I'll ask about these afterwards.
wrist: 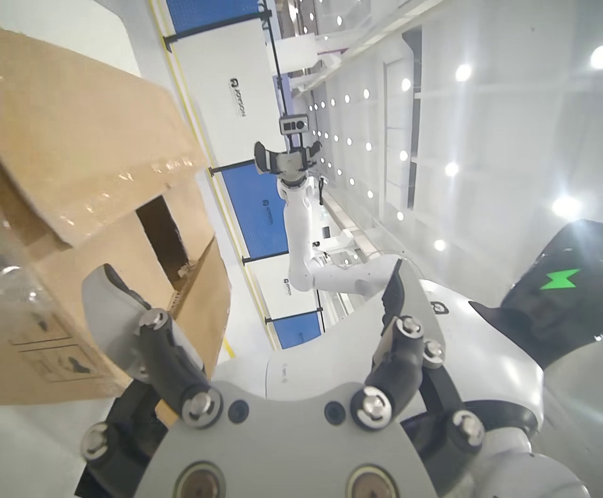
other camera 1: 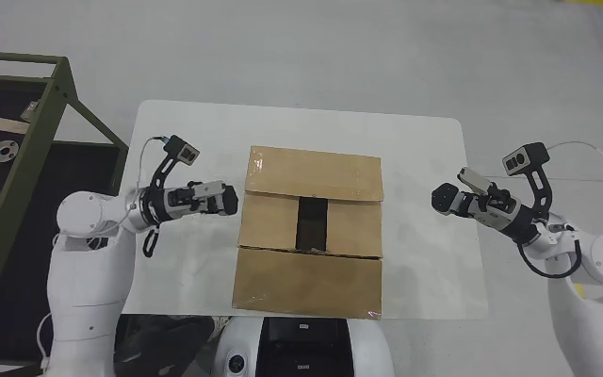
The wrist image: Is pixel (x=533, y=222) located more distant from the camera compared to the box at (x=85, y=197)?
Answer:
Yes.
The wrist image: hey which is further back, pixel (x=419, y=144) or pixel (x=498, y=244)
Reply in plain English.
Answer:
Pixel (x=419, y=144) is further away.
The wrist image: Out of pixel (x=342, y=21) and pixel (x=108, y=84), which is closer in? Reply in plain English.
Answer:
Going with pixel (x=108, y=84).
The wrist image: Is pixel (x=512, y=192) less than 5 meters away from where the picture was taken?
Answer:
Yes.
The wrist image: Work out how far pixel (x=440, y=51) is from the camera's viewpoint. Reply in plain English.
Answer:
It's about 3.52 meters away.
